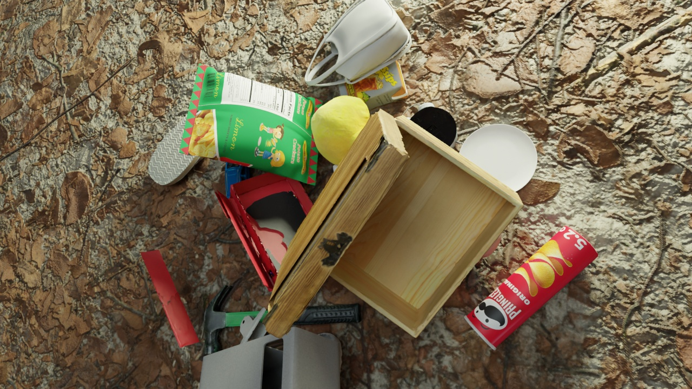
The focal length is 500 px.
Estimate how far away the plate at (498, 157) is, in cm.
88.9
